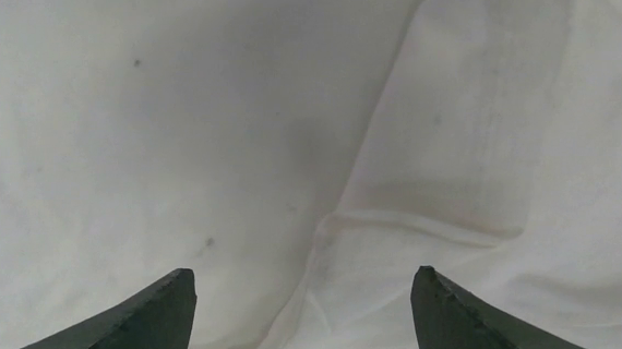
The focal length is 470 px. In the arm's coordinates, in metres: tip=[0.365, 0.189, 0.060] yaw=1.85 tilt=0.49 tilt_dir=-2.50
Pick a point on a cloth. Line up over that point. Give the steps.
Cloth: at (298, 124)
Where the gripper would land: (322, 214)
Gap right in the picture ≈ -0.009 m
Gap up in the picture ≈ 0.035 m
Picture right, in the arm's axes = (cos(yaw), sin(yaw)) = (cos(1.85), sin(1.85)) = (-0.276, 0.961)
Picture up, in the arm's axes = (-sin(yaw), cos(yaw)) = (-0.961, -0.276)
Move = gap right × picture right + gap up × picture up = -0.009 × (-0.276, 0.961) + 0.035 × (-0.961, -0.276) = (-0.031, -0.018) m
New position = tip + move = (0.365, 0.189) + (-0.031, -0.018) = (0.334, 0.171) m
Length of the move = √((-0.031)² + (-0.018)²) = 0.036 m
Lined up already (within 0.02 m)? 0.036 ≥ 0.02, so no
